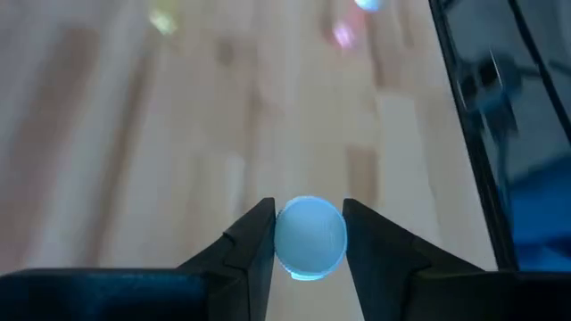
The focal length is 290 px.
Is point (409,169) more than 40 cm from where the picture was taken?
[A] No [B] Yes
A
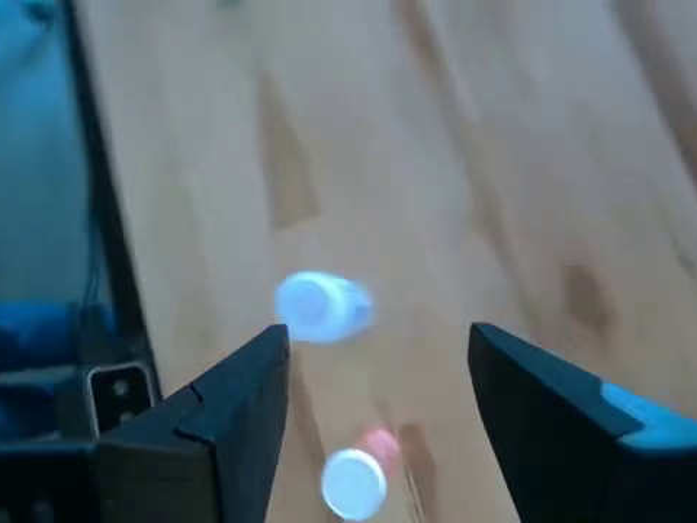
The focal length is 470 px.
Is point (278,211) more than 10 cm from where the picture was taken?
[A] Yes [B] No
A
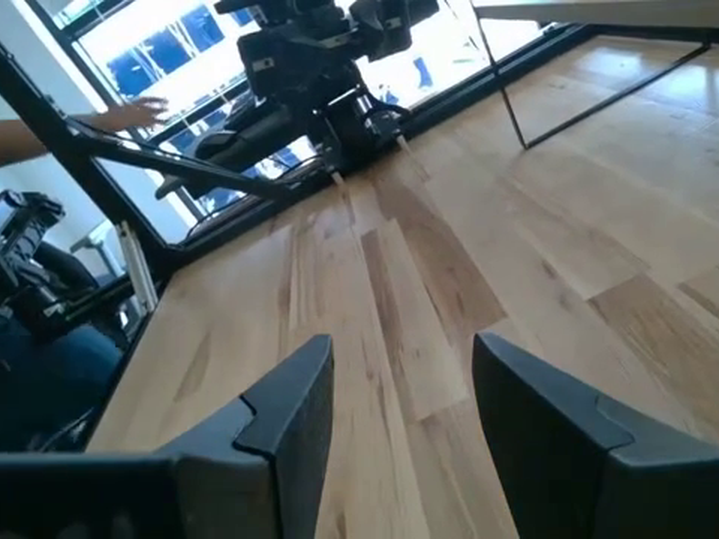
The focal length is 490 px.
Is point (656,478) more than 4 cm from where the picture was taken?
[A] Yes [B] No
A
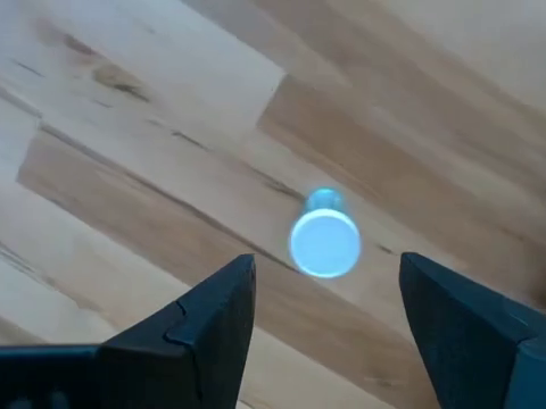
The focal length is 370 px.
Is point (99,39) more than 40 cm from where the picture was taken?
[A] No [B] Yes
A
